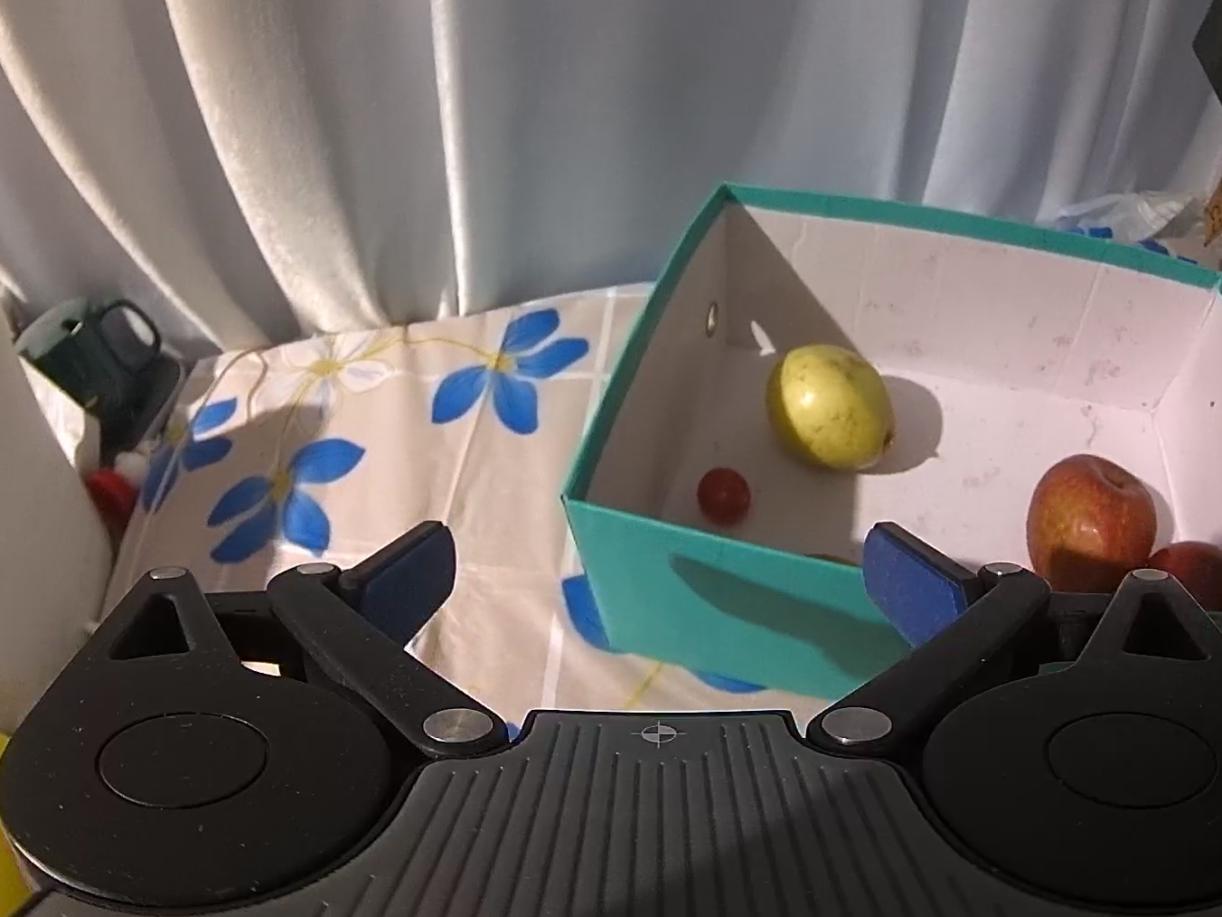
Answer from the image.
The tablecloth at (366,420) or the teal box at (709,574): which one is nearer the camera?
the teal box
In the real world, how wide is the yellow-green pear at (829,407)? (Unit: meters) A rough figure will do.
0.06 m
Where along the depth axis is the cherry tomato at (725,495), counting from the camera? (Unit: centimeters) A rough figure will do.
31 cm
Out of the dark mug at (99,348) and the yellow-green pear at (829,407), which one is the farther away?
the dark mug
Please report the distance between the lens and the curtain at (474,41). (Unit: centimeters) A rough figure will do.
31 cm
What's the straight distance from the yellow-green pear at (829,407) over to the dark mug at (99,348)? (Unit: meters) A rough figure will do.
0.49 m
